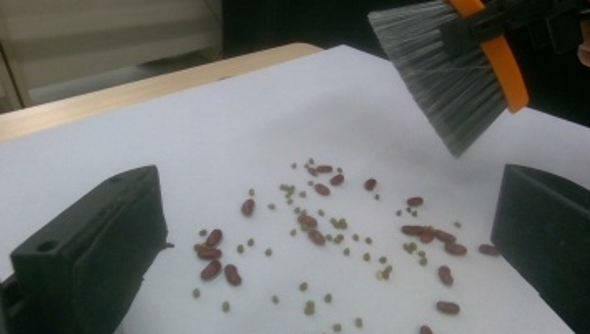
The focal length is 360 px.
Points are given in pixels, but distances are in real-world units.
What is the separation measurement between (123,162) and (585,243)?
33.0 cm

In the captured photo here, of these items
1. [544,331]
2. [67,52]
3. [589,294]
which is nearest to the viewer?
[589,294]

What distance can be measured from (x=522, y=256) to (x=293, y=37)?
1.368 m

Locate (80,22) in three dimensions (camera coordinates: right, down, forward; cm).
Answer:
(-77.6, -52.3, 127.6)

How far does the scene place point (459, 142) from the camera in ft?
0.991

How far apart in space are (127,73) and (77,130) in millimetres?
1339

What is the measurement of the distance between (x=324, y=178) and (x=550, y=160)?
0.864 ft

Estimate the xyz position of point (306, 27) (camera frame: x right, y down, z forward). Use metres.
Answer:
(0.041, -0.499, 1.273)

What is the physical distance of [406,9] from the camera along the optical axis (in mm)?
283

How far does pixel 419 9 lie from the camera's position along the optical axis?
280 mm

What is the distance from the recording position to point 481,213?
0.313 metres

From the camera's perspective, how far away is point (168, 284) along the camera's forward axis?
22.8 centimetres

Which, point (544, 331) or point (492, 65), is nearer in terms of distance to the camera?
point (544, 331)

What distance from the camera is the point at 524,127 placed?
1.503 ft

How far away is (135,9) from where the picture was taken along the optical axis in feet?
4.526

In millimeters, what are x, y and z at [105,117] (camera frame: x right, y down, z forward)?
(-203, -53, 381)

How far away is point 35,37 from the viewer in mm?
1201

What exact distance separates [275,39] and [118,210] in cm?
144.9

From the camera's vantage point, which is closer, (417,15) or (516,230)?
(516,230)

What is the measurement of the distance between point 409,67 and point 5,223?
1.052 feet

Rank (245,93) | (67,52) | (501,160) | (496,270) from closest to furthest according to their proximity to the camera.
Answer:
(496,270) < (501,160) < (245,93) < (67,52)

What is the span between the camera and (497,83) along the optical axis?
28.6cm
